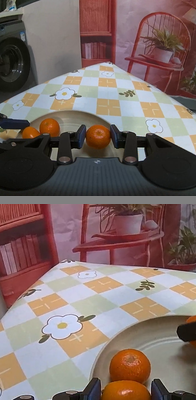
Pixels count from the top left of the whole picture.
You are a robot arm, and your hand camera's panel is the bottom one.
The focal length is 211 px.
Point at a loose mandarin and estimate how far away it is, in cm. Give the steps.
Position in the image: (130, 366)
Opposite edges: (109, 363), (150, 367)
Apparent size = √((150 - 109)² + (367 - 363)²) = 41 px
Real size ≈ 3.6 cm
Distance from the camera = focal length · real size / apparent size = 211 · 3.6 / 41 = 18.5 cm
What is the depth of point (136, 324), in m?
0.235
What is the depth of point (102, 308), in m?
0.311
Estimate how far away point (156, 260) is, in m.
0.951
